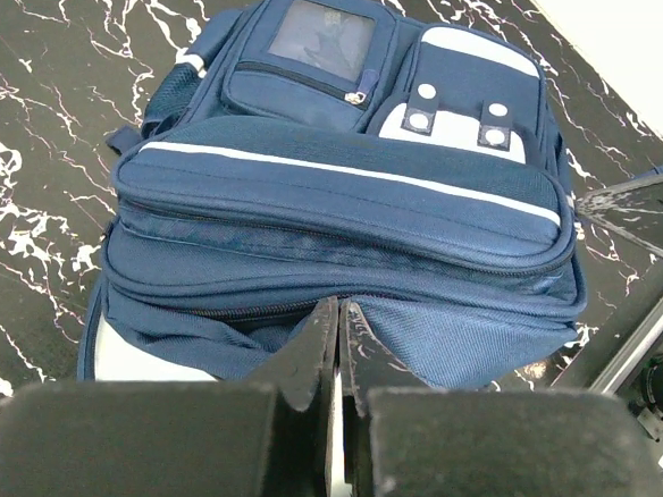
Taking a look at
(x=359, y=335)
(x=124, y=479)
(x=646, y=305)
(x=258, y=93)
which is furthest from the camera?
(x=646, y=305)

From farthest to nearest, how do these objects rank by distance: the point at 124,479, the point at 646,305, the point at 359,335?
the point at 646,305 > the point at 359,335 > the point at 124,479

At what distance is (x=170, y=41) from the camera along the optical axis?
0.45 meters

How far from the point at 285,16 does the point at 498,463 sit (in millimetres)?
408

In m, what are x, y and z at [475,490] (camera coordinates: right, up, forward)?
(0.011, -0.019, 0.034)

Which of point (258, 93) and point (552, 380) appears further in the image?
point (552, 380)

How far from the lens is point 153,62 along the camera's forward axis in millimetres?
445

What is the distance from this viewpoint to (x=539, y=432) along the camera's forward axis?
0.03m

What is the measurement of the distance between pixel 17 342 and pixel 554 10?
67.9 cm

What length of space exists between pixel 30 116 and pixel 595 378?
2.014 ft

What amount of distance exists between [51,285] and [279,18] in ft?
0.99

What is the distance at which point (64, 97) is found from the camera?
1.389ft

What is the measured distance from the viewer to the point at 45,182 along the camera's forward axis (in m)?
0.40

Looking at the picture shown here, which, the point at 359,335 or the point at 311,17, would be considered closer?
the point at 359,335

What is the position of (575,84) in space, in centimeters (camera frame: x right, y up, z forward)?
(29.3, 19.7, 52.0)

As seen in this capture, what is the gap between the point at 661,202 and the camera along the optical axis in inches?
8.76

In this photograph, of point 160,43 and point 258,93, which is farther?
point 160,43

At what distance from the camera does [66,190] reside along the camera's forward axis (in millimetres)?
404

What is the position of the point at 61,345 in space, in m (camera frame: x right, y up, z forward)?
(-0.227, -0.082, 0.376)

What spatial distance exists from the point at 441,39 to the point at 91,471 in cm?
41.8

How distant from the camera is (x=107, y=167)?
414 millimetres

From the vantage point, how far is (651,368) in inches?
17.25

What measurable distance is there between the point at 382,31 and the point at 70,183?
312 millimetres
